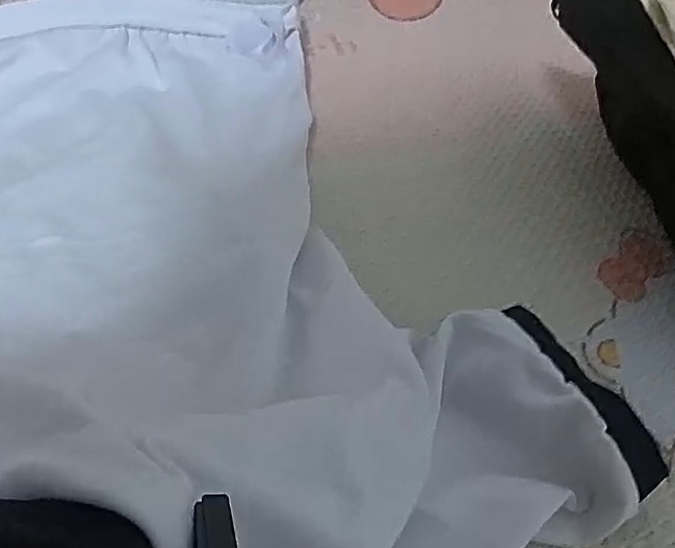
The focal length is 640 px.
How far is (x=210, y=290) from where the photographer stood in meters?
0.243

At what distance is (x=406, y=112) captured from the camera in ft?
1.275

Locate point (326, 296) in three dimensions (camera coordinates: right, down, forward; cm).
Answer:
(-0.4, 0.8, 23.1)

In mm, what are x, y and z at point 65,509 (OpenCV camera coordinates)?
(-47, 41, 100)

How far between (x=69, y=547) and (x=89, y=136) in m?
0.291

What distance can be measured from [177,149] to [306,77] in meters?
0.128

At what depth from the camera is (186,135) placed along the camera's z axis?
337 mm

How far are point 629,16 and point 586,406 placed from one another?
0.235 m

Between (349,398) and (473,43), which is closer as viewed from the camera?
(349,398)

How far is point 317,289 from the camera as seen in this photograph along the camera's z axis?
0.235m

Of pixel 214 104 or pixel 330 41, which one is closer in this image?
pixel 214 104

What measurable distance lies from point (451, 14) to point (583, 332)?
0.323m

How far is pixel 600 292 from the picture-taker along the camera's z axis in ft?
0.923

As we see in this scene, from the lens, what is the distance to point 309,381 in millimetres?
206

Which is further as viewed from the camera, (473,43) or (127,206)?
(473,43)

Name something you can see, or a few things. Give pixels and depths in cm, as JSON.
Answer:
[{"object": "white shirt", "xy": [56, 248], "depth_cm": 26.6}]

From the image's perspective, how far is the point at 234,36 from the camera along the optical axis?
418 millimetres

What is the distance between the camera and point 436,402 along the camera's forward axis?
199 millimetres
